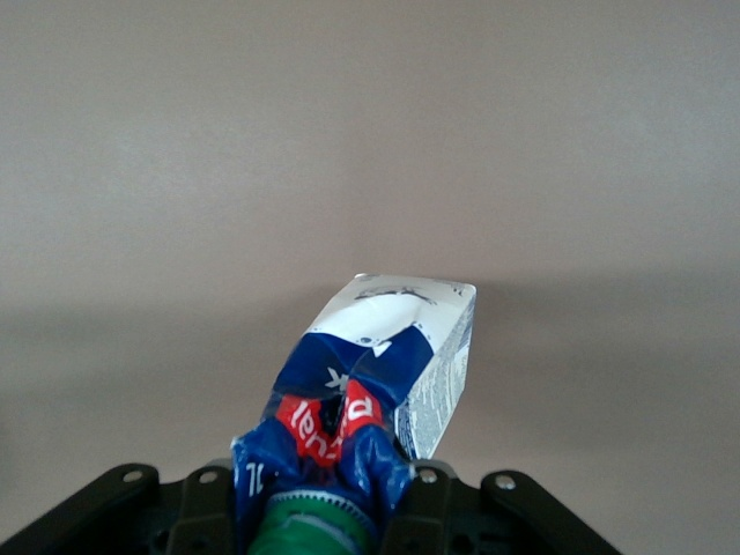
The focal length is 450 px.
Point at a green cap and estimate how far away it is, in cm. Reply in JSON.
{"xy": [302, 525], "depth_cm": 9.7}
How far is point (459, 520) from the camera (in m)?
0.103
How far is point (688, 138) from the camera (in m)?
0.311
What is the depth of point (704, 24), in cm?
30.0
